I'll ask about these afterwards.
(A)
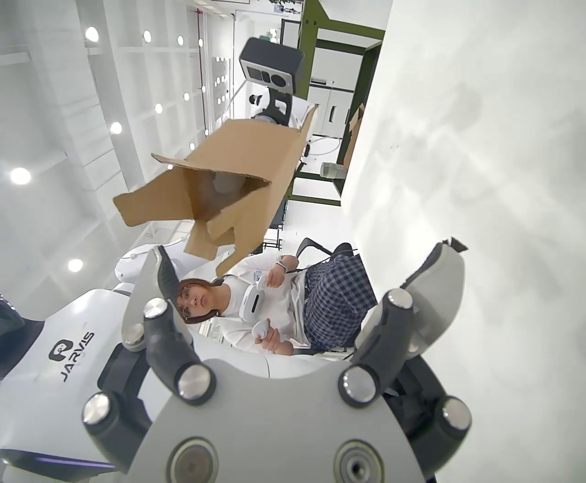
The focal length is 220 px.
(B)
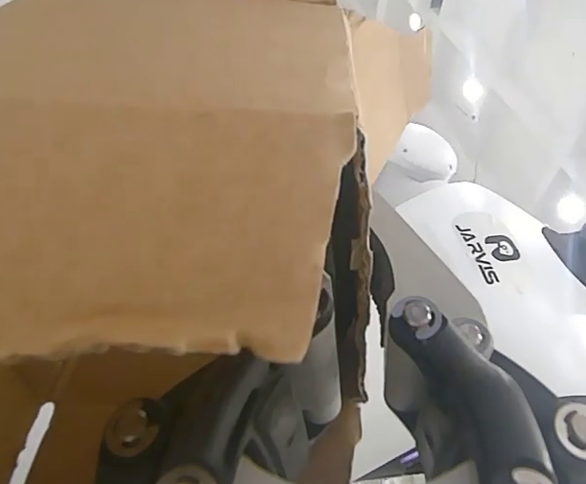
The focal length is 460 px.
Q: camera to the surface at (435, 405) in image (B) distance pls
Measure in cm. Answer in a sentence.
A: In camera coordinates, the surface at (435, 405) in image (B) has a depth of 8 centimetres.
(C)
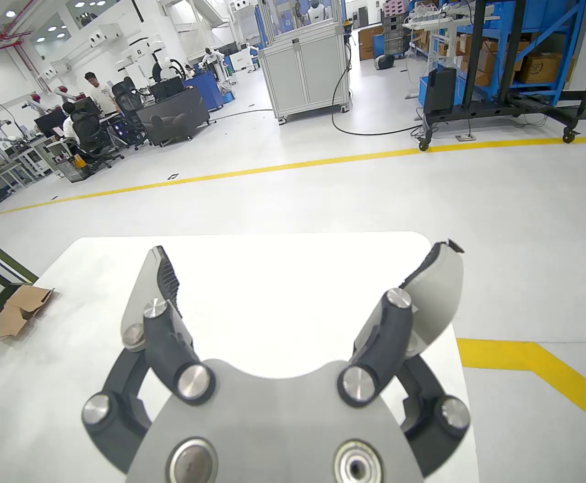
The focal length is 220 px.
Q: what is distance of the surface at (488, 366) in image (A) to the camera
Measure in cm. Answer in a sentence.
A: Relative to the camera, the surface at (488, 366) in image (A) sits at a depth of 19 centimetres.
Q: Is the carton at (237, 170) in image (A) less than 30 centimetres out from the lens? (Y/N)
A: Y
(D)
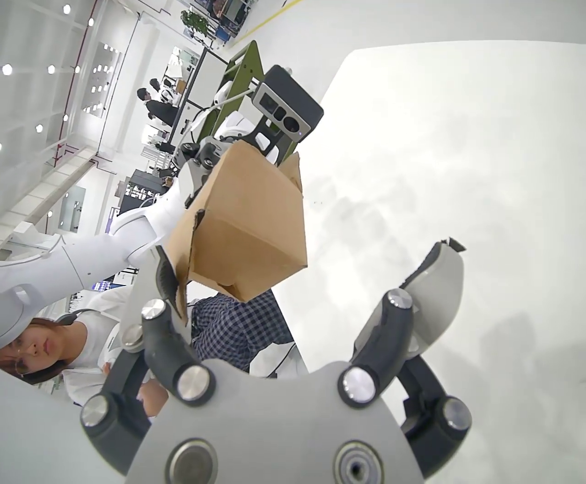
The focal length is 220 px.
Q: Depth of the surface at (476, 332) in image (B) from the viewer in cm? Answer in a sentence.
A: The estimated depth of the surface at (476, 332) in image (B) from the camera is 9 centimetres.
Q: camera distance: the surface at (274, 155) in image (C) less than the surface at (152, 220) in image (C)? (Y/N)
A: N
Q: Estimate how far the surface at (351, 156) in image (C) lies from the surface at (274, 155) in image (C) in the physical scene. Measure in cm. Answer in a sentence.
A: The direct distance between the surface at (274, 155) in image (C) and the surface at (351, 156) in image (C) works out to 81 centimetres.
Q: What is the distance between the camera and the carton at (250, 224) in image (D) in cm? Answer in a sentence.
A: The carton at (250, 224) in image (D) sits 14 centimetres from the camera.
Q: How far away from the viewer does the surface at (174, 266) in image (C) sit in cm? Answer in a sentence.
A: The estimated depth of the surface at (174, 266) in image (C) from the camera is 49 centimetres.
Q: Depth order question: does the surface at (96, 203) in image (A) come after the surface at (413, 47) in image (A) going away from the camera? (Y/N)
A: Y
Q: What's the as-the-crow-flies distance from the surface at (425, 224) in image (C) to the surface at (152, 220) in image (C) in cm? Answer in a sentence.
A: The vector from the surface at (425, 224) in image (C) to the surface at (152, 220) in image (C) has a length of 210 centimetres.
